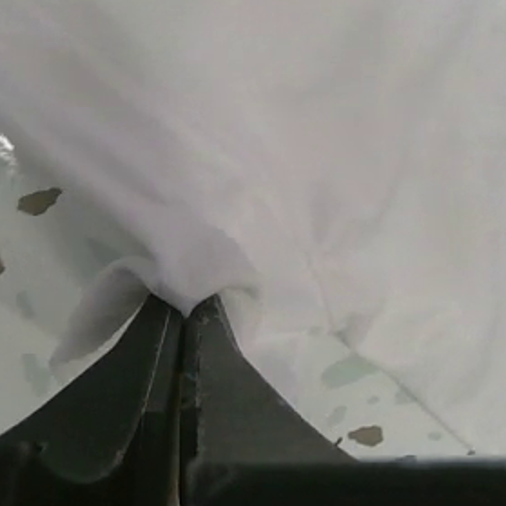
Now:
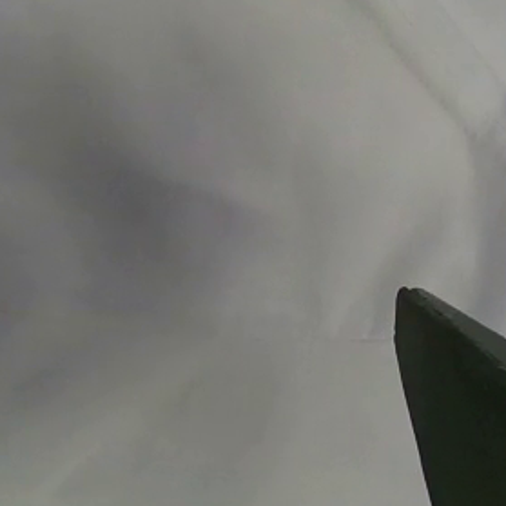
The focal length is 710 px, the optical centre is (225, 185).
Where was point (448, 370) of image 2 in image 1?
on the gripper
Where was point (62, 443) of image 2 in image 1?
out of view
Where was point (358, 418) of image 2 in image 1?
out of view
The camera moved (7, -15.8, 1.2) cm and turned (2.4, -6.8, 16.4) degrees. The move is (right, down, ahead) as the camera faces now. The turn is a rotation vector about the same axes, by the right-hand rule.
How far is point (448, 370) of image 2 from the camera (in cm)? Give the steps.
Same point in image 1: it moves with the camera, so can't triangulate
Estimated depth ≈ 11.4 cm
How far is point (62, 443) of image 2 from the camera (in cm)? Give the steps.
Same point in image 1: out of view, so can't triangulate
Estimated depth ≈ 19.0 cm
